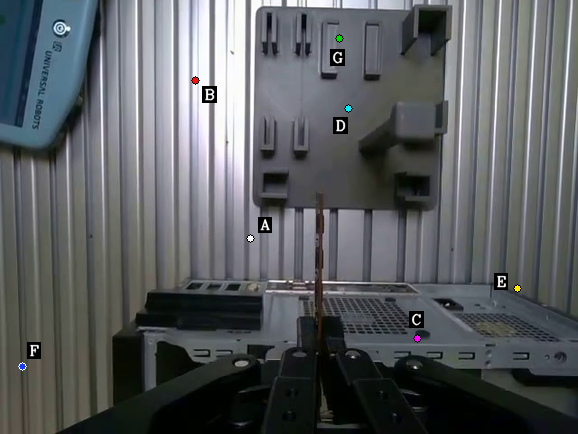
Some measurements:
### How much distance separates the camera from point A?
405 mm.

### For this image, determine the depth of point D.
390 mm.

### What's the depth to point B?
394 mm.

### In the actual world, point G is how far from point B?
163 mm.

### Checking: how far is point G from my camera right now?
383 mm.

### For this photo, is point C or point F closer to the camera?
Point C.

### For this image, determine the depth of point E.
411 mm.

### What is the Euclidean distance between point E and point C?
239 mm.

